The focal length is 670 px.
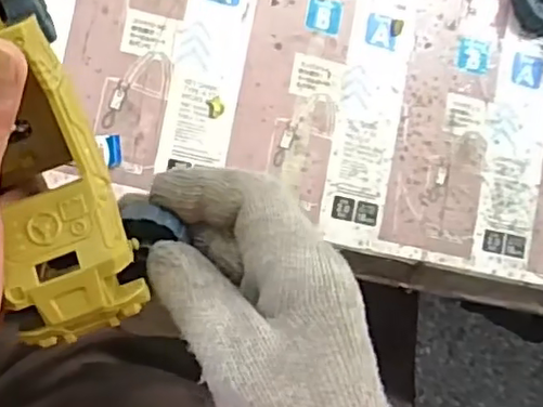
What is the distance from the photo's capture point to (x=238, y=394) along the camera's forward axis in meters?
0.257

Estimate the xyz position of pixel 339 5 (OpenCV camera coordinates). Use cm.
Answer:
(3.7, -11.3, 39.0)

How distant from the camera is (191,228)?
30.5cm

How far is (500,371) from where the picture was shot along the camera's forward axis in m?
1.160

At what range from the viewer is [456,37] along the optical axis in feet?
1.355

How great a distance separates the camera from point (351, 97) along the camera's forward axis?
1.276ft

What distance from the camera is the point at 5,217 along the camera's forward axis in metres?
0.250

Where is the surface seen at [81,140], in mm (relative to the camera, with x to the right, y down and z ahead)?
(-75, -25, 256)

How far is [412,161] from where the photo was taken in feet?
1.304

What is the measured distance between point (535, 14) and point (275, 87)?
162mm

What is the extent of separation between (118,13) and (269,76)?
8.9 centimetres

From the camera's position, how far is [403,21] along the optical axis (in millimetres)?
400

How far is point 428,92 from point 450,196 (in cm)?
6.2

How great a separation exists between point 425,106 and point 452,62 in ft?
0.109

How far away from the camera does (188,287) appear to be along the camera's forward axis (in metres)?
0.277

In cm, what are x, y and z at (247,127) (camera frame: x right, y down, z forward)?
(-1.5, -4.2, 37.0)
